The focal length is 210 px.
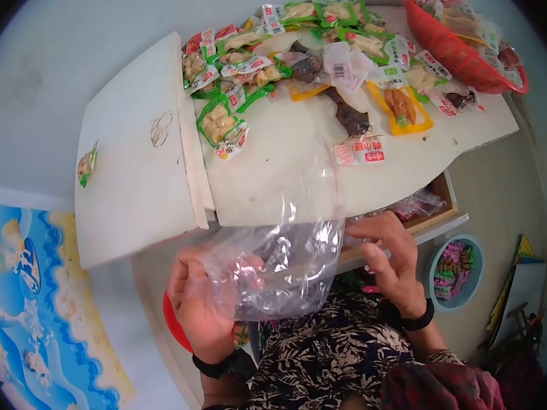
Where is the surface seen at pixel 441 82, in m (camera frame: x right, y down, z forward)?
(0.328, -0.242, 0.257)

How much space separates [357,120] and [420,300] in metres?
0.284

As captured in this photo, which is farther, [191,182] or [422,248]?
[422,248]

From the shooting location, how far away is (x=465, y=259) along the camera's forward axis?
67.3cm

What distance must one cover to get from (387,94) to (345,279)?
1.252ft

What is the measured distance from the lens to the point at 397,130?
0.274 m

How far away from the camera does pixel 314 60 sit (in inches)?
10.40

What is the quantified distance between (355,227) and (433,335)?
24.7 centimetres

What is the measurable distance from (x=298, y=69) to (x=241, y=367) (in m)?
0.440

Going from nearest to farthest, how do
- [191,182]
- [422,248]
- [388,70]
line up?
[191,182]
[388,70]
[422,248]

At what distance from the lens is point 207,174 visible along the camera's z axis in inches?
13.21

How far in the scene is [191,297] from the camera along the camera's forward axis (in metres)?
0.158

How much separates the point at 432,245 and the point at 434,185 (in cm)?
62.0

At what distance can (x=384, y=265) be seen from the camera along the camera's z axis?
0.699 feet

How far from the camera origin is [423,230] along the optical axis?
1.039 feet

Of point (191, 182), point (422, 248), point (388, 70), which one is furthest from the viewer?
point (422, 248)

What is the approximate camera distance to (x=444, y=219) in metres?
0.306

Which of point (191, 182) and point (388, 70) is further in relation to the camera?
point (388, 70)

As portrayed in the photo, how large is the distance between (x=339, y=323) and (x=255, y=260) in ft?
0.848

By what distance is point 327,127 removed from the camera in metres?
0.302

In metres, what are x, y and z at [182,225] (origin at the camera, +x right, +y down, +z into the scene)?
(-0.104, 0.024, 0.227)

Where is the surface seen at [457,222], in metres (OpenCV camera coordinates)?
(0.335, 0.029, 0.274)
